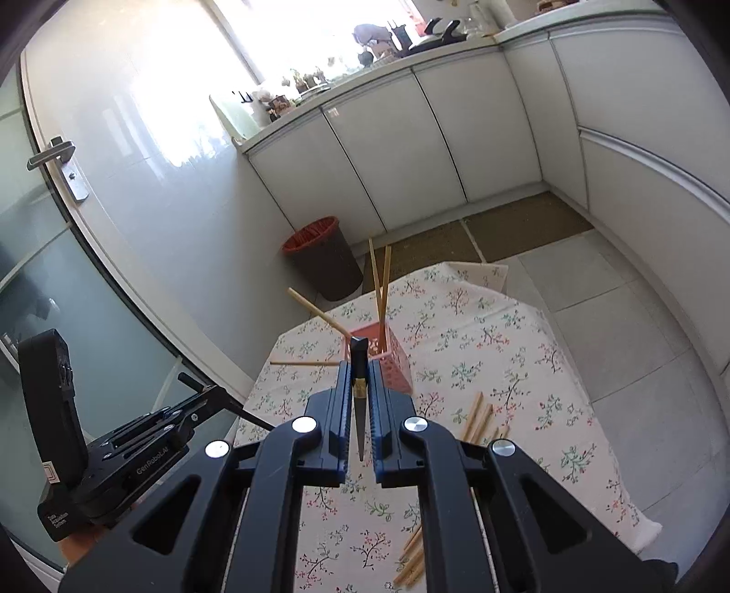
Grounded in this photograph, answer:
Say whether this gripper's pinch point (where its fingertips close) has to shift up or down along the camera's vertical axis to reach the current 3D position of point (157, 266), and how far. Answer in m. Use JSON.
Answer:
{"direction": "up", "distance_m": 0.127}

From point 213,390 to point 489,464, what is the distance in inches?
7.47

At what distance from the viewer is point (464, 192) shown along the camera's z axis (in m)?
1.116

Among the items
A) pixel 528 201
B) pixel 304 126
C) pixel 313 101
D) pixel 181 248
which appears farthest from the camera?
pixel 528 201

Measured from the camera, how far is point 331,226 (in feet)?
3.407

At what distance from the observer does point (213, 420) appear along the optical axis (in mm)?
510

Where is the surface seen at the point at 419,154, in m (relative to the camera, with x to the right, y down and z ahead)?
(0.243, -0.602, 1.024)

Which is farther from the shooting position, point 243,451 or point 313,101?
point 313,101

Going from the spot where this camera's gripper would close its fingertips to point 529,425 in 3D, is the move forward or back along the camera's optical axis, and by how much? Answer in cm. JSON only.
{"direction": "forward", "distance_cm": 15.4}

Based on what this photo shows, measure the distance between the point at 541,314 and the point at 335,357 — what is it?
405mm

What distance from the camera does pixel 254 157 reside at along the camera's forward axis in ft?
3.496

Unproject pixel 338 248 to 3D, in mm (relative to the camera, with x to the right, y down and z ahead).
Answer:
(-86, -210, 1092)

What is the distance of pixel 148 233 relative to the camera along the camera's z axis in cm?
56.2

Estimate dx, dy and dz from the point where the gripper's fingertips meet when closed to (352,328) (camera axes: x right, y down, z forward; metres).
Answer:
(-0.017, 0.019, 0.456)

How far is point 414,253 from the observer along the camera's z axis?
1.200 m

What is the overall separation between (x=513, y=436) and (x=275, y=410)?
43.3 cm

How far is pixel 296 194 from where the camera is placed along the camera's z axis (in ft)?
3.874

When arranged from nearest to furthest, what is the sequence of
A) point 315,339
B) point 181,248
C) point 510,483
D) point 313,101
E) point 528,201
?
point 510,483 → point 315,339 → point 181,248 → point 313,101 → point 528,201

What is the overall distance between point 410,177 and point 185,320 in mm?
1001

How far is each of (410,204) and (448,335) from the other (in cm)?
87.3

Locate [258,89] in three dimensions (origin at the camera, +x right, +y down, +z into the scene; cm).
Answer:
(-60.8, -127.0, 124.2)

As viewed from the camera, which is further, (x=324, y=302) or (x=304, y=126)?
(x=324, y=302)

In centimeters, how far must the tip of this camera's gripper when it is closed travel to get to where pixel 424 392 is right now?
30.6

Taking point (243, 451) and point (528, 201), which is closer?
point (243, 451)

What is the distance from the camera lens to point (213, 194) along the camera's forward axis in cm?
83.8

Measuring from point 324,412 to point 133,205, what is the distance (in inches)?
30.57

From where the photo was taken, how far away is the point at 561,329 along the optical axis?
60.4 cm
